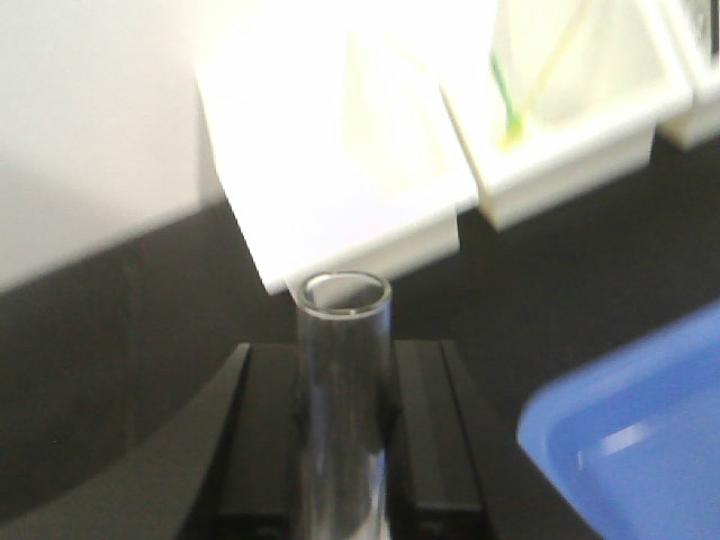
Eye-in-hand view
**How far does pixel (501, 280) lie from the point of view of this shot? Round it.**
About 38 centimetres.

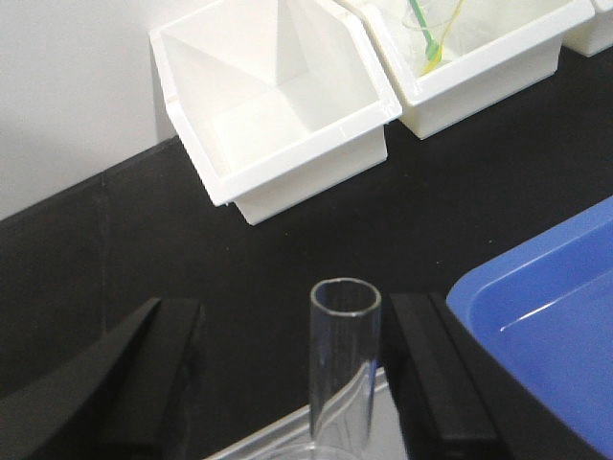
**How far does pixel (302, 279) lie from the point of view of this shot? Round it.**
About 34 centimetres.

